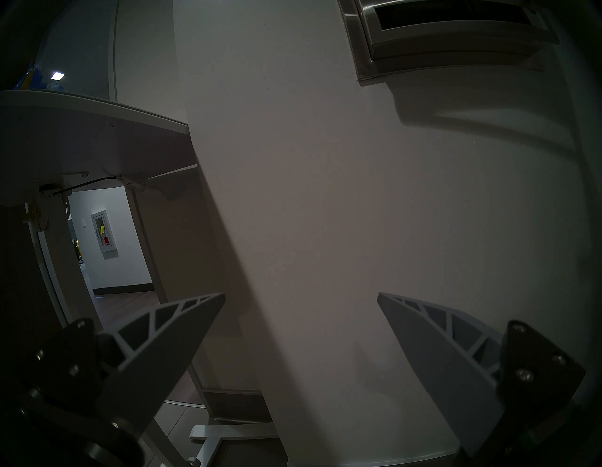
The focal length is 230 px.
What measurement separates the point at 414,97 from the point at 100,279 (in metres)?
4.153

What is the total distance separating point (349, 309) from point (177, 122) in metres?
0.427

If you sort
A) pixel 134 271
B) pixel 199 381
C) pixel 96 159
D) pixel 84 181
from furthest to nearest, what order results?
pixel 134 271 > pixel 199 381 > pixel 84 181 > pixel 96 159

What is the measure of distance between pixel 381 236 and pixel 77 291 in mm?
625

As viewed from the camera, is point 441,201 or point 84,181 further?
point 84,181

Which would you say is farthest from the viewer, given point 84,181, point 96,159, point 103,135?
point 84,181

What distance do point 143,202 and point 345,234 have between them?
70.0 cm

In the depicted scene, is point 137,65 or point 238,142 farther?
point 137,65

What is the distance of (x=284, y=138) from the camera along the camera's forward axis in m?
0.343

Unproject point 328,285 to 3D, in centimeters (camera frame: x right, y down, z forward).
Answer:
(4.8, 8.6, 38.3)

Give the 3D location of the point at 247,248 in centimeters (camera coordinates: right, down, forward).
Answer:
(-9.0, 2.4, 39.1)

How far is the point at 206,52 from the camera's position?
329 millimetres

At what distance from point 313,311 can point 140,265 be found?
3.127 meters

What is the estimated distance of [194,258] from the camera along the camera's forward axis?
728 mm

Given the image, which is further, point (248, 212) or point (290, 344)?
point (290, 344)

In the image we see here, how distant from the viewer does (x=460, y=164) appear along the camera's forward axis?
31.2cm

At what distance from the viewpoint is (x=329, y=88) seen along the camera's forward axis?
1.044ft

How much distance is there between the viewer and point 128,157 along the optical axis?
403mm

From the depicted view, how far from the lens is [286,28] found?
0.305 metres

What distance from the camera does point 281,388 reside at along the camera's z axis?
44.8 cm

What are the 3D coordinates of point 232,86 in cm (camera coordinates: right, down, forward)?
(-10.7, -23.5, 33.7)

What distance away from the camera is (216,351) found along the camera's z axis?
2.634 ft

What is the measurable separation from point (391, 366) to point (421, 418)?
0.576 feet
